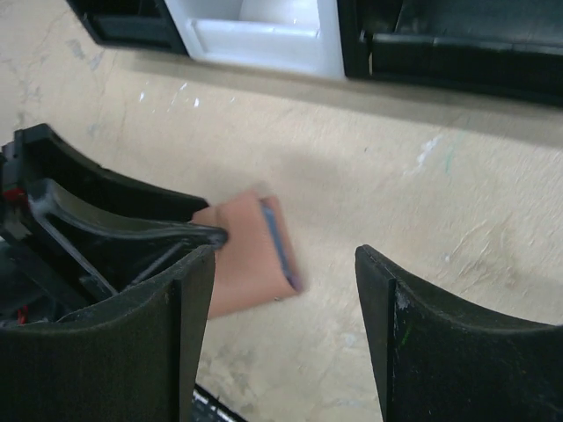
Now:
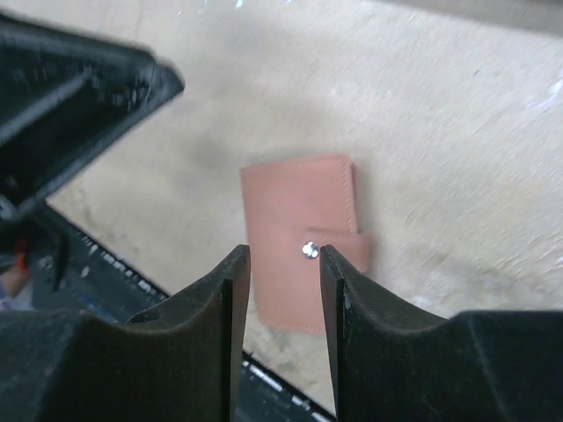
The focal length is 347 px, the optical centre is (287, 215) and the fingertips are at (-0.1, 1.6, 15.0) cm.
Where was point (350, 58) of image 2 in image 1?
[277, 141]
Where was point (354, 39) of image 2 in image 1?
[279, 127]
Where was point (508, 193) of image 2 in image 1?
[400, 241]
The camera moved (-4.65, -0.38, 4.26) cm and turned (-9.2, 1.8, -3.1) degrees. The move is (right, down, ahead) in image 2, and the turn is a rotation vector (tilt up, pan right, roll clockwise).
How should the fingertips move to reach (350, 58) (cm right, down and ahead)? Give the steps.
Match in image 1: (277, 141)
Lens distortion: small
With the camera's turn undone = (277, 141) rotated by (9.2, -1.8, 3.1) degrees = (271, 79)
Parallax in x = 271 − 350 = -79 px
Pixels from centre = 271 − 287 = -16 px
Depth = (focal length × move right − pixels from centre × move ahead) ÷ parallax = (347 × (-4.65) − (-16) × 4.26) ÷ (-79) = (-1613.55 − (-68.16)) ÷ (-79) = -1545.39 ÷ (-79) = 19.6 cm
Right of the camera = (x − centre x) × depth ÷ focal length = (350 − 287) × 19.6 ÷ 347 = 3.6 cm
Down from the camera = (y − centre y) × depth ÷ focal length = (58 − 215) × 19.6 ÷ 347 = -8.9 cm
Offset = (right, down, depth) − fingertips = (3.6, -8.9, 19.6) − (-0.1, 1.6, 15.0) = (3.7, -10.5, 4.6) cm
If I closed now, would that point be between the fingertips? no
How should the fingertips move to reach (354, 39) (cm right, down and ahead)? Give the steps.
Match in image 1: (279, 127)
Lens distortion: small
With the camera's turn undone = (279, 127) rotated by (9.2, -1.8, 3.1) degrees = (274, 64)
Parallax in x = 274 − 354 = -80 px
Pixels from centre = 274 − 287 = -13 px
Depth = (focal length × move right − pixels from centre × move ahead) ÷ parallax = (347 × (-4.65) − (-13) × 4.26) ÷ (-80) = (-1613.55 − (-55.38)) ÷ (-80) = -1558.17 ÷ (-80) = 19.5 cm
Right of the camera ≈ 3.8 cm
Down from the camera ≈ -10.1 cm
Offset = (right, down, depth) − fingertips = (3.8, -10.1, 19.5) − (-0.1, 1.6, 15.0) = (3.9, -11.7, 4.5) cm
If I closed now, would that point be between the fingertips? no
